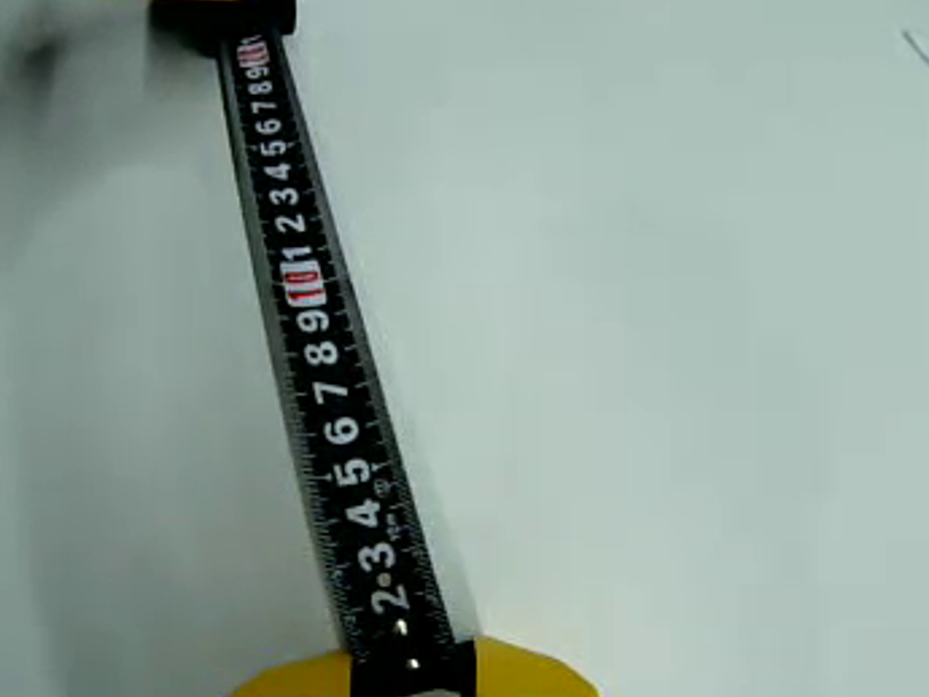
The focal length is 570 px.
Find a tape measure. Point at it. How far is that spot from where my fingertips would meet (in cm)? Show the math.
Where the fingertips would meet: pixel (436, 623), depth ≈ 12.5 cm
Tape measure: pixel (367, 534), depth ≈ 11.3 cm
Ahead = object depth - fingertip depth = 11.3 - 12.5 = -1.2 cm
Right of the fingertips ≈ -1.5 cm
Down from the fingertips ≈ -2.7 cm
Distance = √(ahead² + right² + down²) = √((-1.2)² + (-1.5)² + (-2.7)²) = 3.3 cm
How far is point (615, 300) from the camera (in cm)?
15.4
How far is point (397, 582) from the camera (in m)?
0.11
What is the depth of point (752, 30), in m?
0.20
